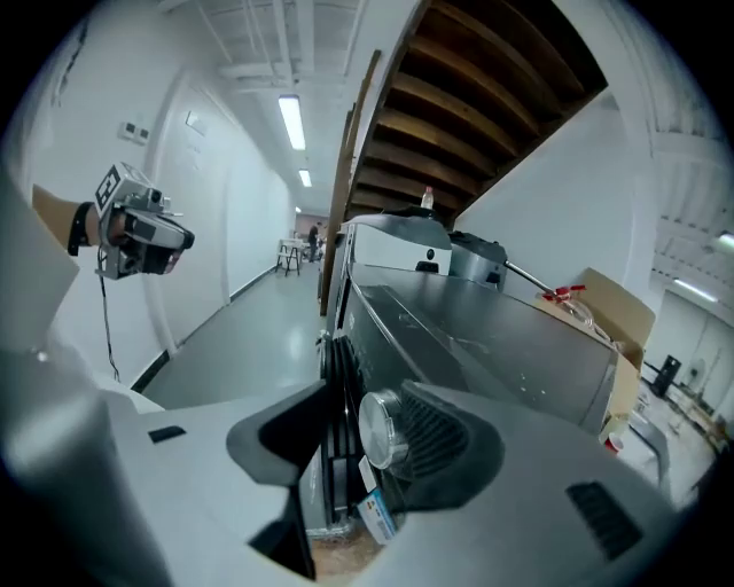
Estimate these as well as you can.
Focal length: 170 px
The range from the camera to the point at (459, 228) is 172 cm.
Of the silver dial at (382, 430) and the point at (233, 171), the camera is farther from the point at (233, 171).
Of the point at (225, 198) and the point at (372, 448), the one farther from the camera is the point at (225, 198).
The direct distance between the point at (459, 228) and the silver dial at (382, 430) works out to 208 cm.
